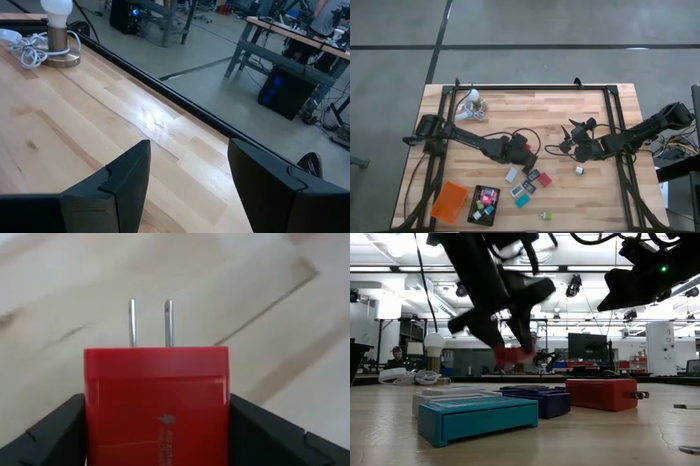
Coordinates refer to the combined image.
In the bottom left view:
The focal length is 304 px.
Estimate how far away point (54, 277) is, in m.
0.188
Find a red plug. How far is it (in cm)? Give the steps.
Location: (157, 426)
Edges: (86, 408), (227, 408)
Apparent span = 227 - 86 = 141 px
Physical span ≈ 4.3 cm
Depth = focal length × physical span / apparent span = 304 × 4.3 / 141 = 9.3 cm
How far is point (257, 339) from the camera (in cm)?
19.3
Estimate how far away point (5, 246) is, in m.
0.190
